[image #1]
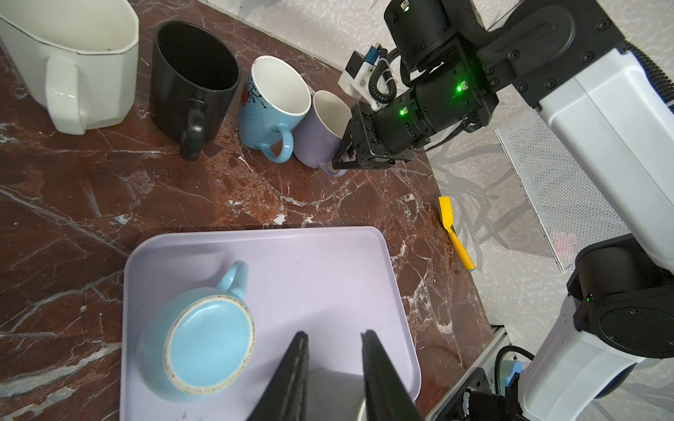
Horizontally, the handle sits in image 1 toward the left.
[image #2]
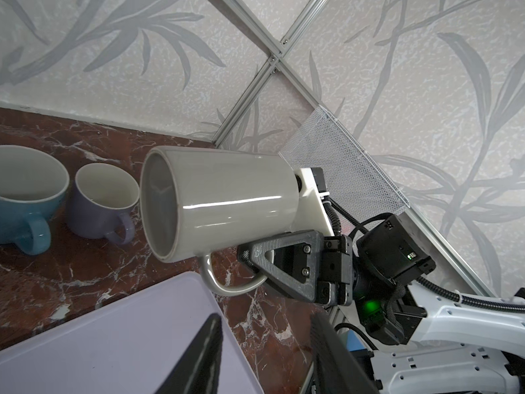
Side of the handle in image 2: left.
